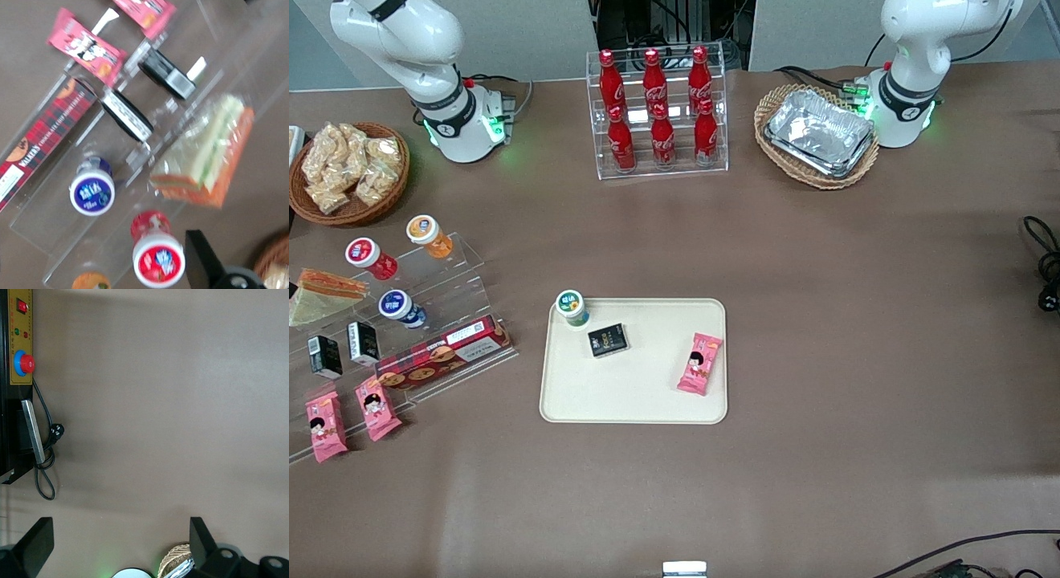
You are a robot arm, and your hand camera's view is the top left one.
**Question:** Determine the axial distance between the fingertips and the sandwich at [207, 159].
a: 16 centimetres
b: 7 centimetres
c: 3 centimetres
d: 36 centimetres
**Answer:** a

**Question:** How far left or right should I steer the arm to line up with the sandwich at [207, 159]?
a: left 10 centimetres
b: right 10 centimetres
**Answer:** b

